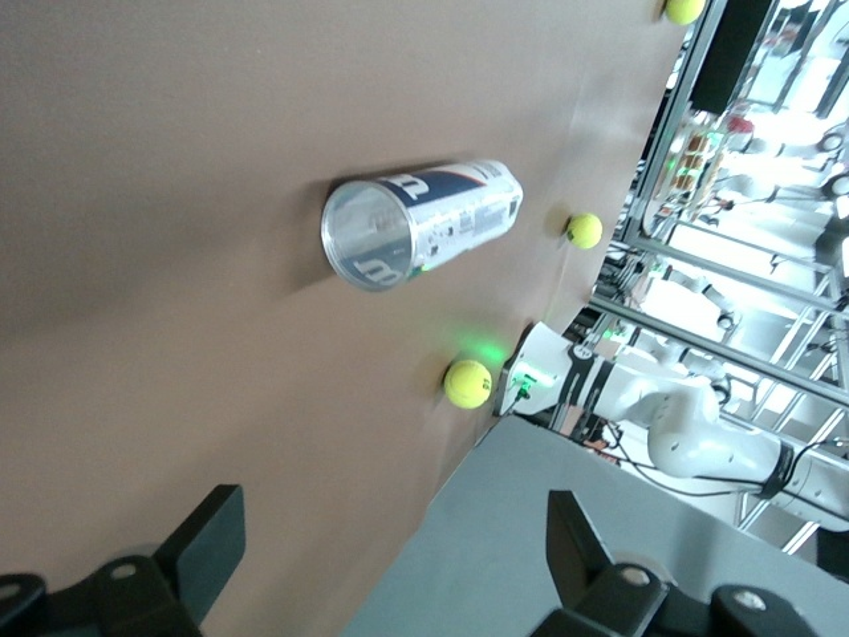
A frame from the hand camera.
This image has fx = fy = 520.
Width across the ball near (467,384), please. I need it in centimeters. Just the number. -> 6.6
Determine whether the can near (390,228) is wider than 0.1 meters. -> No.
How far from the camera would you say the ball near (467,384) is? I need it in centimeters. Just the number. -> 69.8
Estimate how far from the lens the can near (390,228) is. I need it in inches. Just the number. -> 13.5
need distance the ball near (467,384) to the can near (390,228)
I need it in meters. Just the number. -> 0.392
